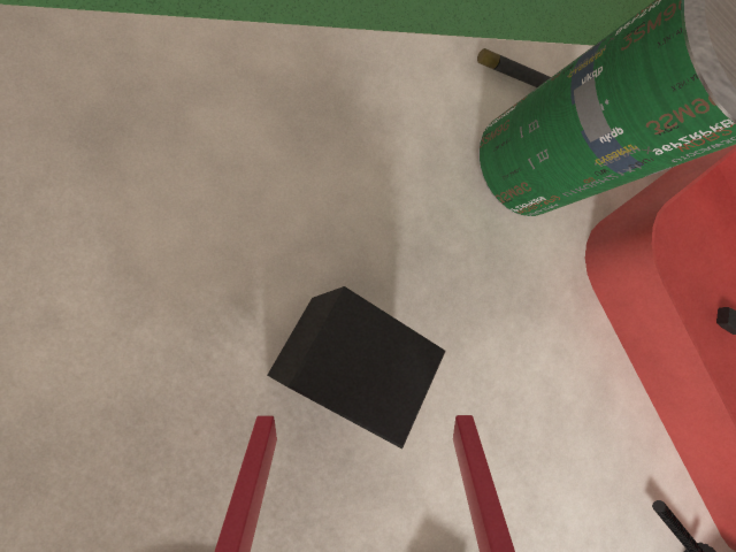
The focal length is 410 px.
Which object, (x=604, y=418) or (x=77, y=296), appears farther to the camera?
(x=604, y=418)

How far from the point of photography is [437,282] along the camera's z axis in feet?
0.75

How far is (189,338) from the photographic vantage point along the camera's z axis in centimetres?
17.7

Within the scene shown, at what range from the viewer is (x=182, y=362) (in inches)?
6.88

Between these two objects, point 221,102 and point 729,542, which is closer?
point 221,102

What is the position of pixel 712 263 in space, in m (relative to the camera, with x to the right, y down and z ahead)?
(0.267, -0.009, 0.319)

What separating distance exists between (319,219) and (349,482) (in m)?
0.13

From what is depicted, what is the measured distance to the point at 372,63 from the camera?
0.23m

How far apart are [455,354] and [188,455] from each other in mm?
138

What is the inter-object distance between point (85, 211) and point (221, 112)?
7.4 cm

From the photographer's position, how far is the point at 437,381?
0.718 feet

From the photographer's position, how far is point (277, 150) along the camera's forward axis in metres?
0.20

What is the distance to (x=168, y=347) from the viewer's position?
0.569 feet

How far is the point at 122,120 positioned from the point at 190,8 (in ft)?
3.03

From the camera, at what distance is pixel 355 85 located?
0.23 meters

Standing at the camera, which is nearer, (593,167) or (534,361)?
(593,167)

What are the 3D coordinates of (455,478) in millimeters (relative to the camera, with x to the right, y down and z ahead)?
(46, 106, 215)
